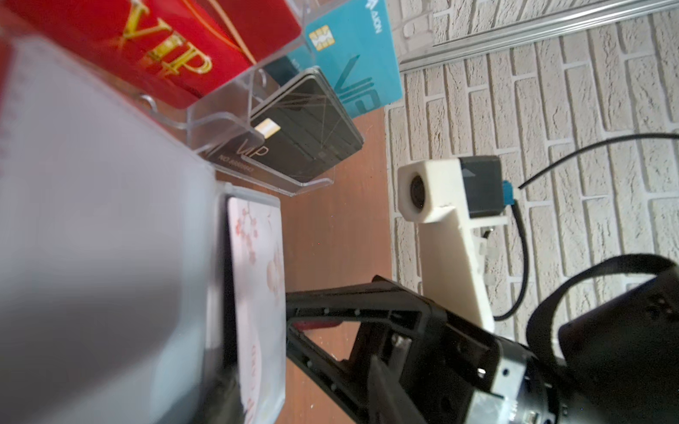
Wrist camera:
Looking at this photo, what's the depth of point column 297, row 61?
123 mm
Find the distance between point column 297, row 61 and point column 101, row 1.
75 mm
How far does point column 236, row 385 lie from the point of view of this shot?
80 mm
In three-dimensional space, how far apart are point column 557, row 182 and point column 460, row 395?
683 mm
